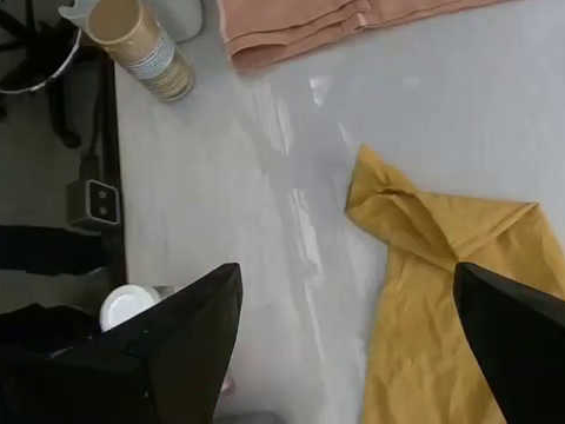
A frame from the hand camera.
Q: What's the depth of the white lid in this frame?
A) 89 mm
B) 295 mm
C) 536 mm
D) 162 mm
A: B
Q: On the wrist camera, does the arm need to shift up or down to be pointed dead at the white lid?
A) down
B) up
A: A
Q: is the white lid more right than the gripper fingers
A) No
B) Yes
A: A
